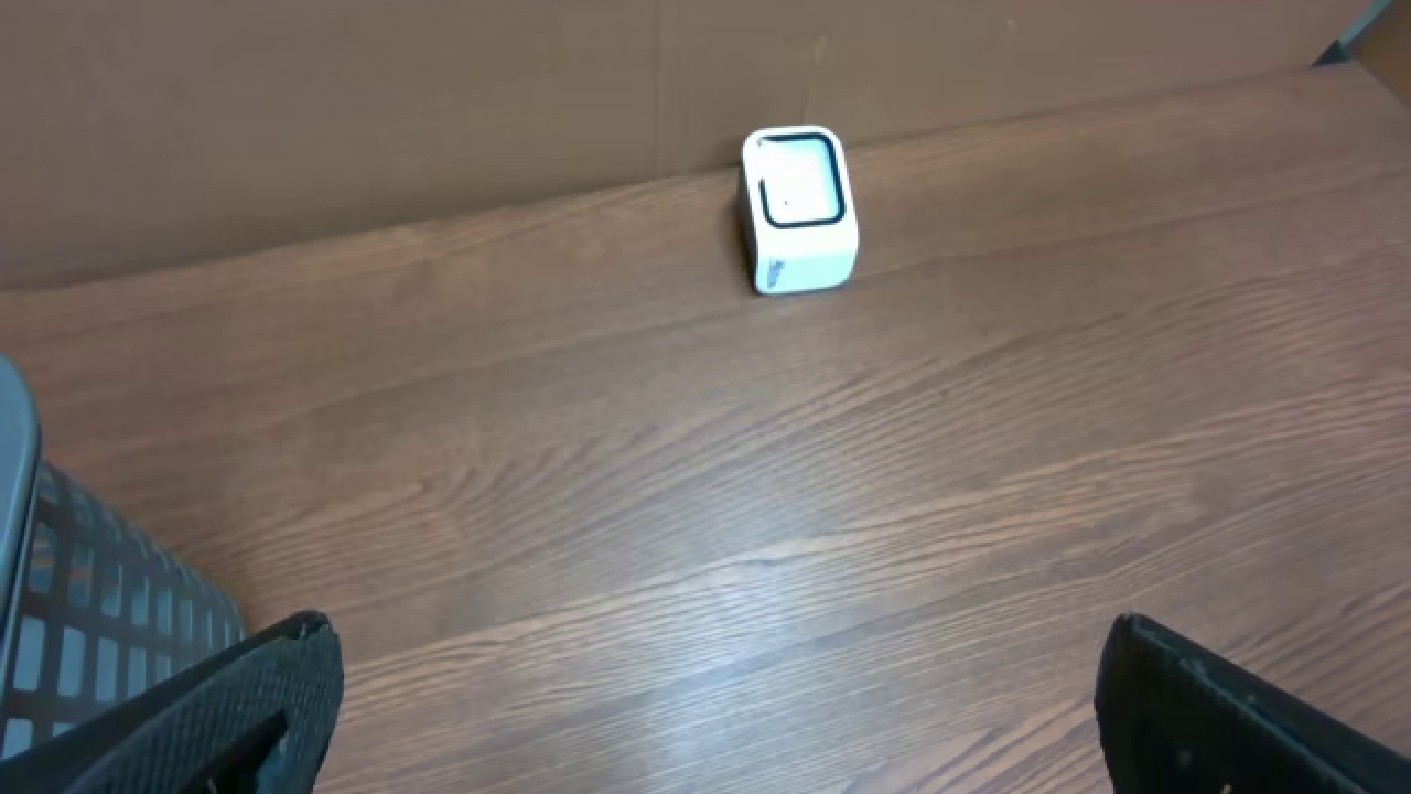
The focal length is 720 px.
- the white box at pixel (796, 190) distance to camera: 60.7 centimetres
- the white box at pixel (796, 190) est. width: 9.6 centimetres
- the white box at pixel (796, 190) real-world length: 14.3 centimetres
